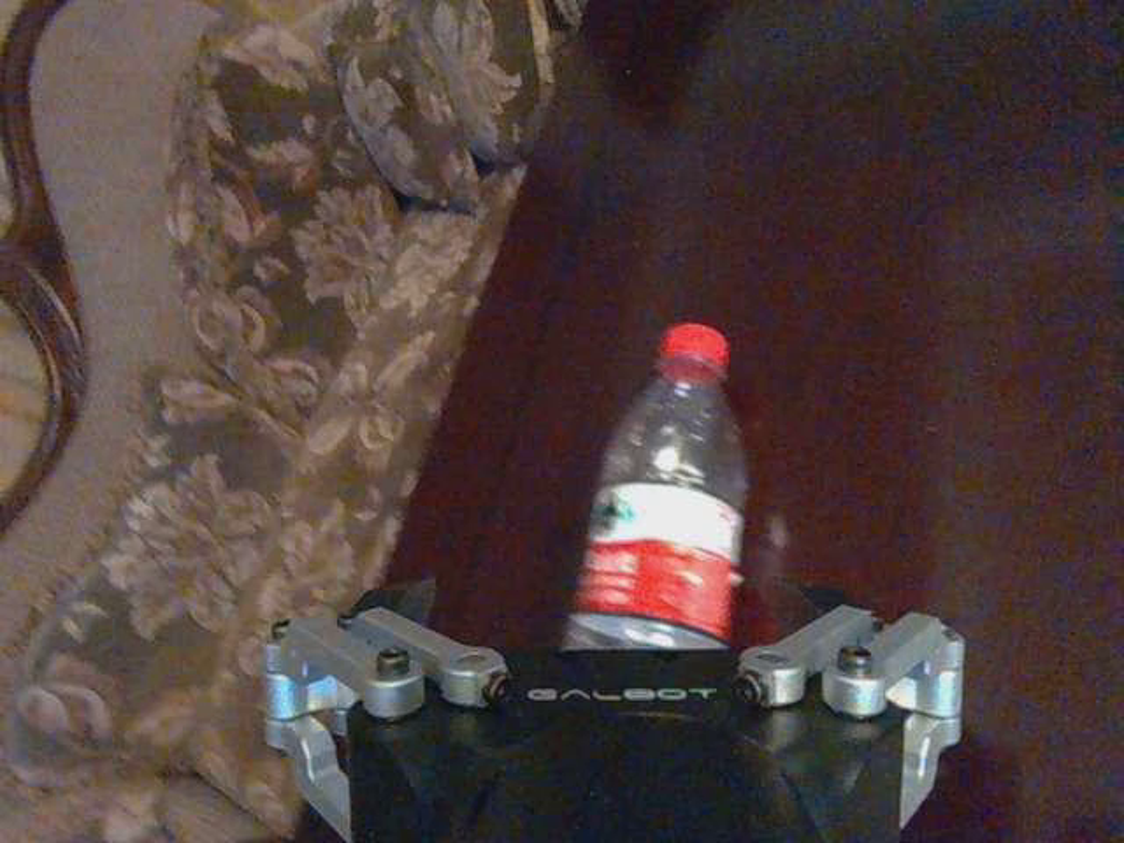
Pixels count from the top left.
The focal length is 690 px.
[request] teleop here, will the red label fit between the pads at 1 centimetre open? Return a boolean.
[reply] False
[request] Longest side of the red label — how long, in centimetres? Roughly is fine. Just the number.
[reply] 6
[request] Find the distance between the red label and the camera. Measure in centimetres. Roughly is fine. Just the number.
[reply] 28
